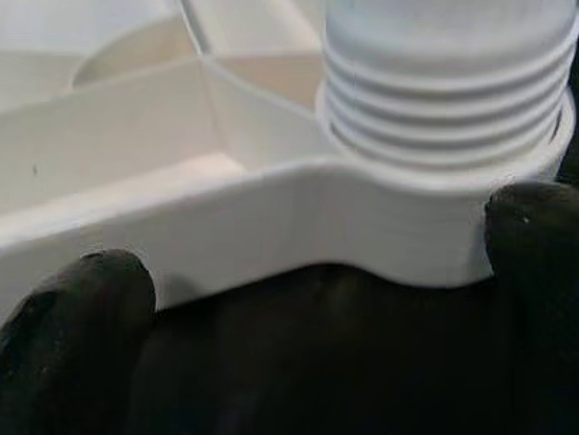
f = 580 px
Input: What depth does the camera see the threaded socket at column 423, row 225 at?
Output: Approximately 123 millimetres.
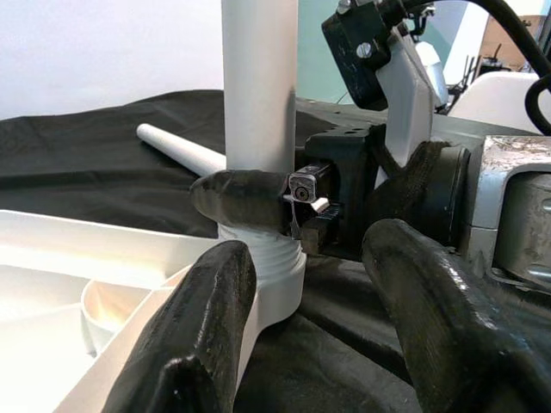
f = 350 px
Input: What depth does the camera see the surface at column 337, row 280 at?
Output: Approximately 235 millimetres.
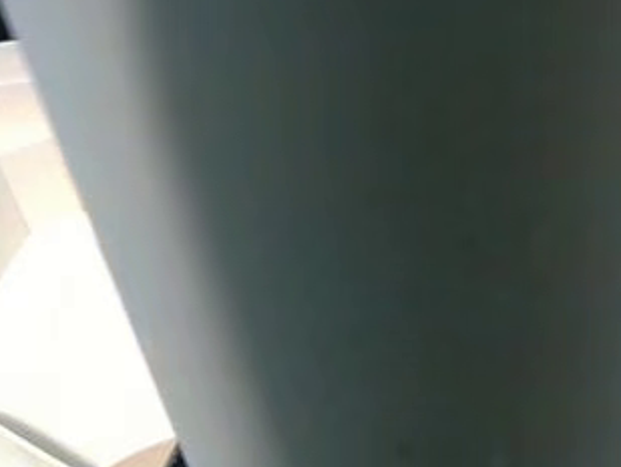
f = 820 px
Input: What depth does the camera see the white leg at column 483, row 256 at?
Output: Approximately 46 millimetres.
